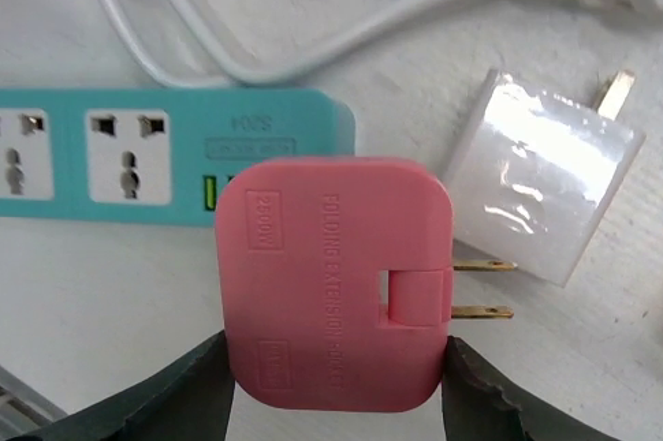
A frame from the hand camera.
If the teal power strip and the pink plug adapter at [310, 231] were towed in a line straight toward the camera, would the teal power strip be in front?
no
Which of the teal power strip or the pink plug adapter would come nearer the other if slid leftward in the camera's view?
the pink plug adapter
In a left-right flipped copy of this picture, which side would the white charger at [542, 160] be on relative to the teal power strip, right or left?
left
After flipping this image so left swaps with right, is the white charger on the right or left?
left
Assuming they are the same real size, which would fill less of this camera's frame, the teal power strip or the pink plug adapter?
the teal power strip
